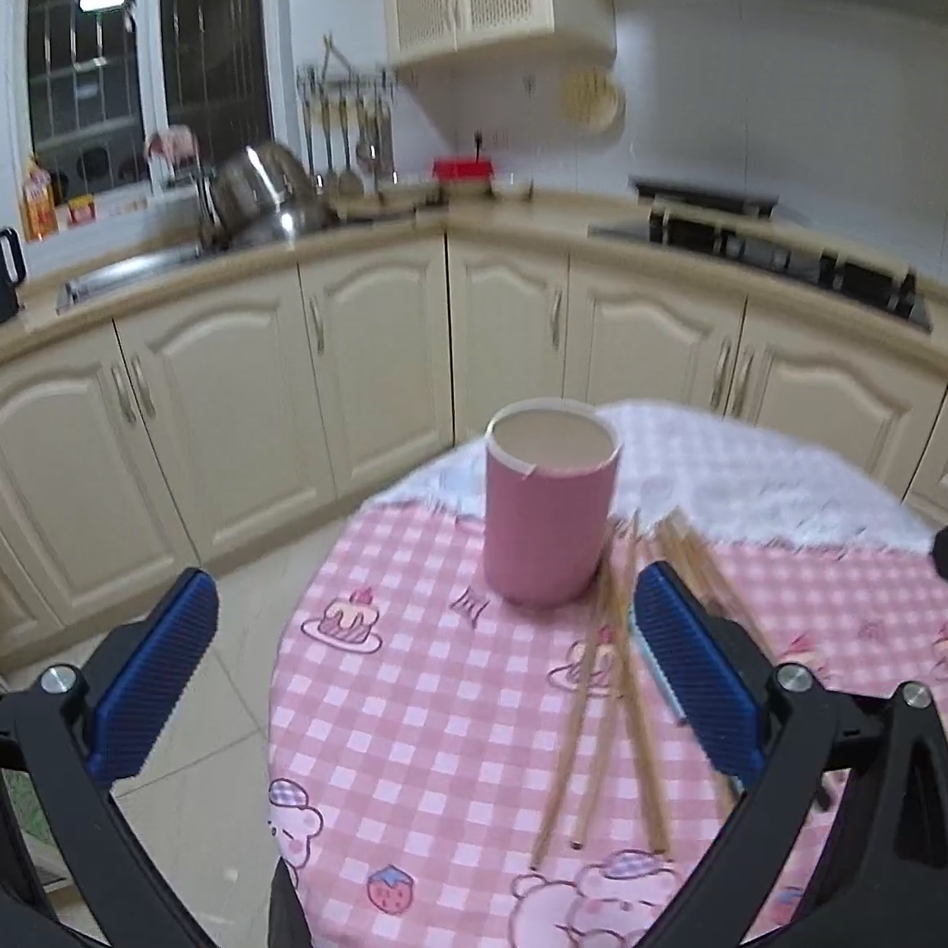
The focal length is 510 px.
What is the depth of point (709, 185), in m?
1.163
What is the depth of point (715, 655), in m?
0.076
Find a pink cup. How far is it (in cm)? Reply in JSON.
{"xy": [532, 546], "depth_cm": 29.1}
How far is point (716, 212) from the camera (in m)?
0.832
